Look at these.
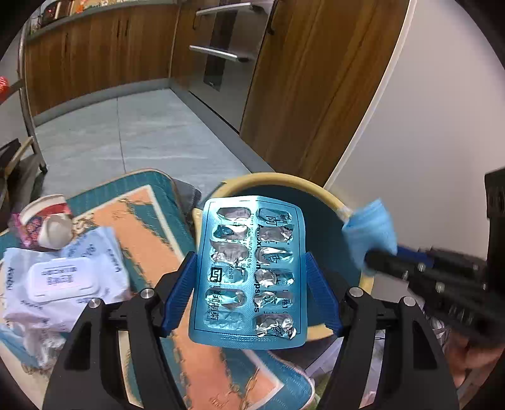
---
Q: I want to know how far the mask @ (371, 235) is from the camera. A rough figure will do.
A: about 13 centimetres
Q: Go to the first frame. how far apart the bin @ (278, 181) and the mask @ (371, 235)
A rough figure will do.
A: about 21 centimetres
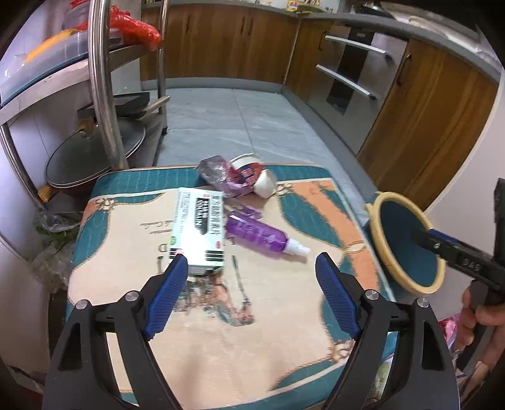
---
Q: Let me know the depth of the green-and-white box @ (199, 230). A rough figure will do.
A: about 26 centimetres
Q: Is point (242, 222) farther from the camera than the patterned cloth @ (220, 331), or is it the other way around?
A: point (242, 222)
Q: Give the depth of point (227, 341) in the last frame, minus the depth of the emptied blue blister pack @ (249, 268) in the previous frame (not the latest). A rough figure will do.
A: 8 centimetres
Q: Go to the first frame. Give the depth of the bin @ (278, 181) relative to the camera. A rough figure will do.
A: about 32 centimetres
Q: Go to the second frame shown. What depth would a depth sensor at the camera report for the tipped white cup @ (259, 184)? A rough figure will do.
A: about 30 centimetres
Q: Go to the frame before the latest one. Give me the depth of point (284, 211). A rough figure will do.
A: about 13 centimetres
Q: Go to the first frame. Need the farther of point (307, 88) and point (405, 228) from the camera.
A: point (307, 88)
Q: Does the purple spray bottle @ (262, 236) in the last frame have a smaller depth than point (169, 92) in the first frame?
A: yes
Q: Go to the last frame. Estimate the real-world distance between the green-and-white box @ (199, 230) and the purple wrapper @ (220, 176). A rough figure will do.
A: about 9 centimetres
